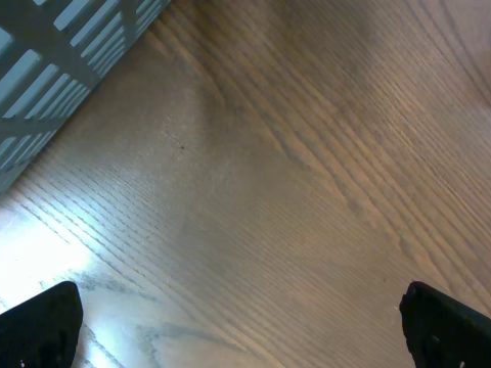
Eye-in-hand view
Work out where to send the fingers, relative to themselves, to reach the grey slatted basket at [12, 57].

The fingertips need to go 7.5 centimeters to the left, 6.2 centimeters up and 4.7 centimeters forward.

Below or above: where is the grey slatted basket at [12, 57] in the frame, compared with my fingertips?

The grey slatted basket at [12, 57] appears above the fingertips in the frame.

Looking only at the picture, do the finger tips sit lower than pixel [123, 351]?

No.

